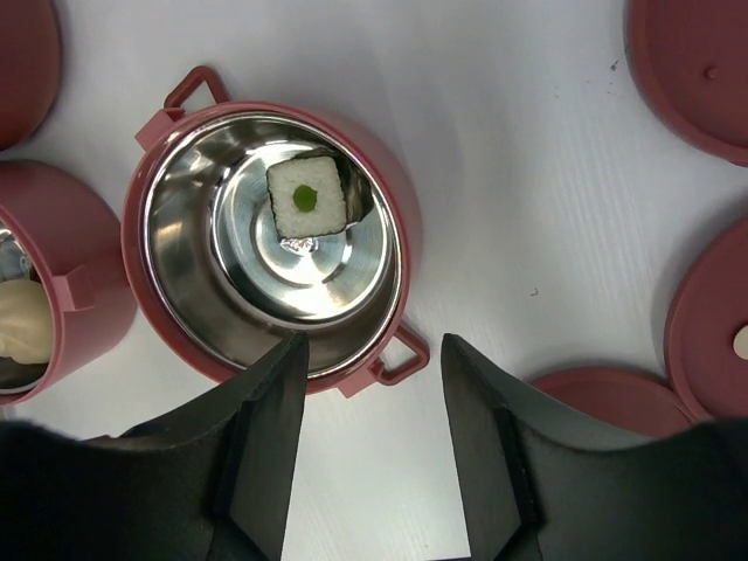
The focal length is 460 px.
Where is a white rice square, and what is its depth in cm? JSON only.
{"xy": [316, 172], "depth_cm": 23.5}
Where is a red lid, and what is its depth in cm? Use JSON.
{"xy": [686, 43], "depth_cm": 21.0}
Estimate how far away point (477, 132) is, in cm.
24.1
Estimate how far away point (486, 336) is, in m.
0.275
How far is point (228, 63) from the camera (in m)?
0.253
